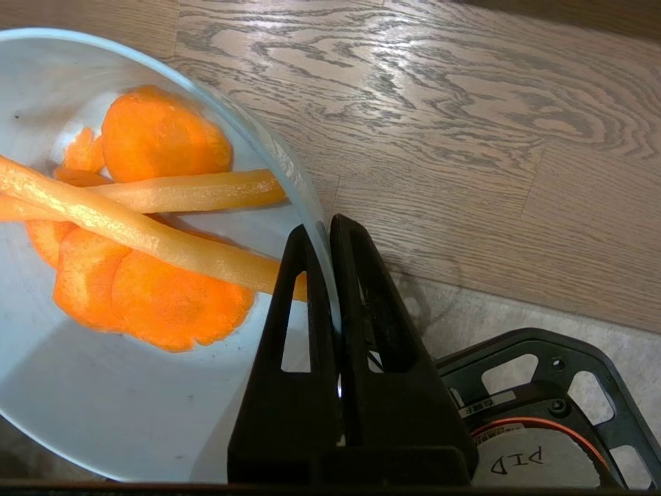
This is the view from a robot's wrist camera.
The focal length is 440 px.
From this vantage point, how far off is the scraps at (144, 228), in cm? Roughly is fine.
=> About 12 centimetres from the camera.
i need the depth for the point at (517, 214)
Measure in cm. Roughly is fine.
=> I'd estimate 78 centimetres.
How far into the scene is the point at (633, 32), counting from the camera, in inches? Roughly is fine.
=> Depth: 27 inches.
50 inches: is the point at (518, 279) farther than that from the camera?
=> No
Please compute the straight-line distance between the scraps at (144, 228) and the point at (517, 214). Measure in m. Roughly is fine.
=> The distance is about 0.76 metres.
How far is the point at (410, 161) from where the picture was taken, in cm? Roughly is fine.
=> Looks like 76 centimetres.
